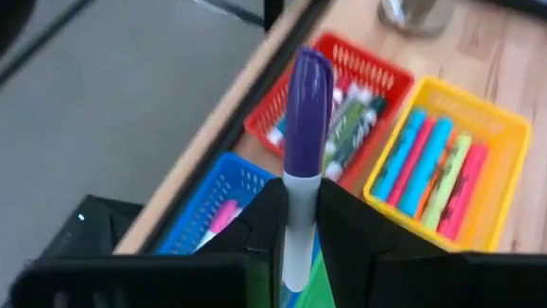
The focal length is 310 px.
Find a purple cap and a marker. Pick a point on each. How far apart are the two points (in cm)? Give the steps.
Purple cap: at (311, 82), depth ≈ 8.8 cm
Marker: at (443, 127), depth ≈ 31.6 cm
Offset across the image ≈ 16.5 cm
Depth offset = 31.6 - 8.8 = 22.8 cm
Straight-line distance = √(offset across the image² + depth offset²) = √(16.5² + 22.8²) = 28.1 cm
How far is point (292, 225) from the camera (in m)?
0.101
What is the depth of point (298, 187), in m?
0.097
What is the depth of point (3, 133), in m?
1.312
